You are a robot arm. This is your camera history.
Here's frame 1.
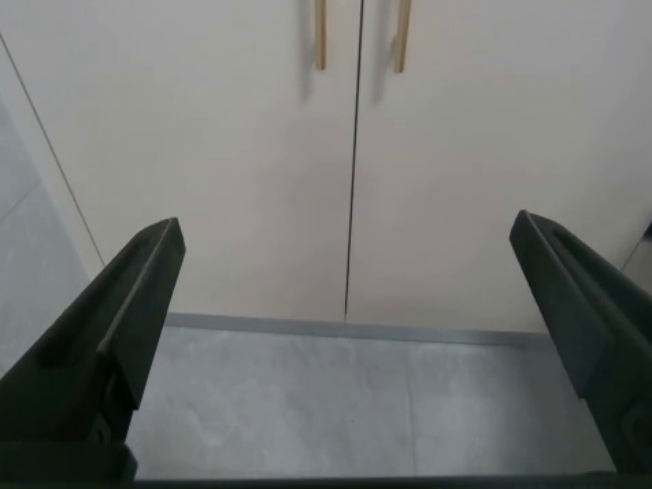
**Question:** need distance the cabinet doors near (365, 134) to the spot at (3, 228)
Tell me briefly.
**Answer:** They're about 46.8 cm apart.

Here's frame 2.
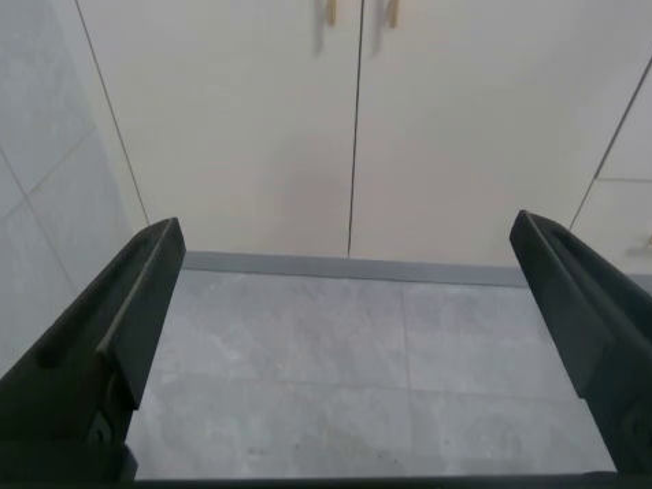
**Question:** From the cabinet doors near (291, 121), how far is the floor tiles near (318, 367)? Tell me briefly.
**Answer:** Looks like 45.2 cm.

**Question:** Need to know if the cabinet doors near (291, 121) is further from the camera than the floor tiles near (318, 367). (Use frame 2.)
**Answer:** No

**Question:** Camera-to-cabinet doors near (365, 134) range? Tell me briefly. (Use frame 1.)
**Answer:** Its depth is about 53.5 cm.

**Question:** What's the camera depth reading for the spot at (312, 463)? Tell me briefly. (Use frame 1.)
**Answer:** It's 70.4 cm away.

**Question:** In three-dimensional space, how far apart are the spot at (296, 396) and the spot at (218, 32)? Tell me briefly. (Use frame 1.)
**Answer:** roughly 60.4 cm

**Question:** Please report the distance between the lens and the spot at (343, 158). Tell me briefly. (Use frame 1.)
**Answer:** Roughly 55.8 cm.

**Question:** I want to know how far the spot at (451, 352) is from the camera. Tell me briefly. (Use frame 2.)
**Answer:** Roughly 87.9 cm from the viewpoint.

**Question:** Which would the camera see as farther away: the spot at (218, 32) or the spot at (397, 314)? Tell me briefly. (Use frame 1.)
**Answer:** That would be the spot at (397, 314).

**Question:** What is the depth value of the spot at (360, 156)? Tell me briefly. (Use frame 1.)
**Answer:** That's 55.6 cm.

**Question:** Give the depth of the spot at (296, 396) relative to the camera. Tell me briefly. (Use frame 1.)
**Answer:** That's 79.9 cm.

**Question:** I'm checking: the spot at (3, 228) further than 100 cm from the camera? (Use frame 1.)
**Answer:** No

